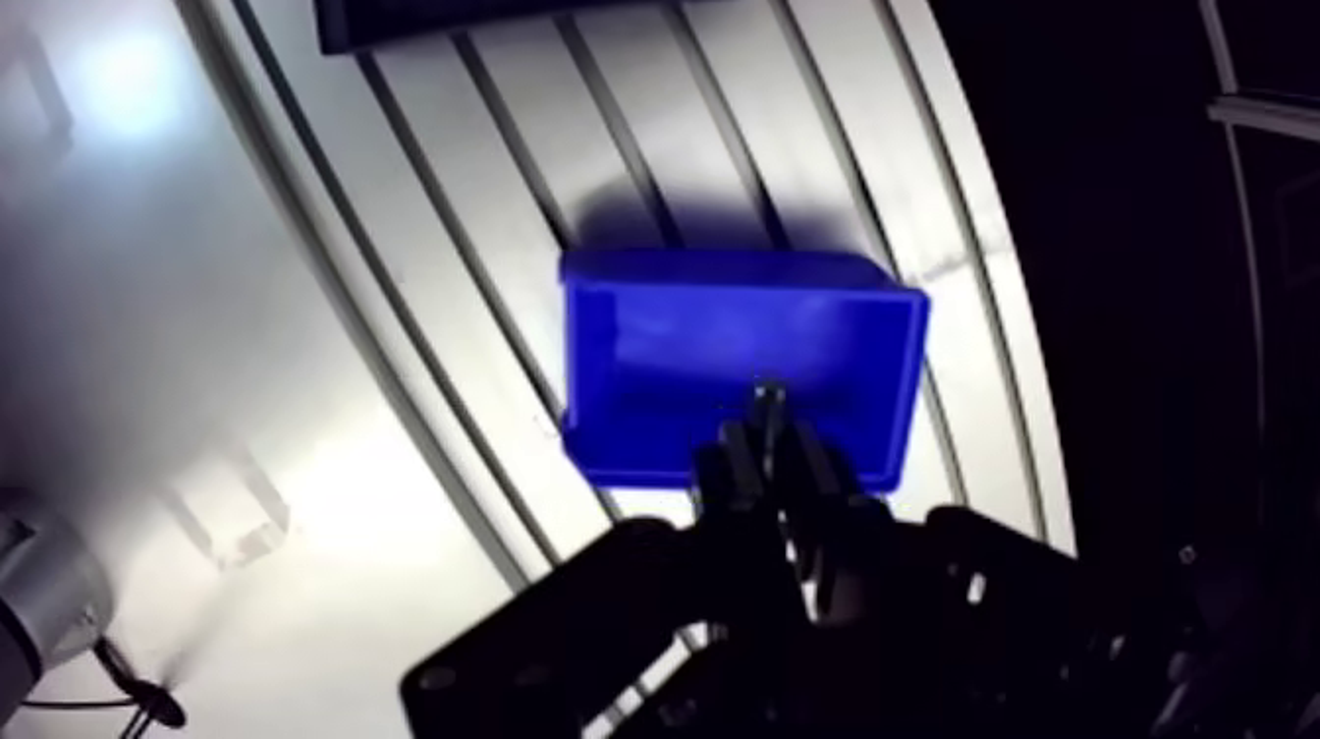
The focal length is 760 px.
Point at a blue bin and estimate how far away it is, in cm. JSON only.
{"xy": [698, 321], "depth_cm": 39.8}
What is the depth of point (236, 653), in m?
0.50
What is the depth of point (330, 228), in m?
0.39
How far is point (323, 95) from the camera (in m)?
0.35
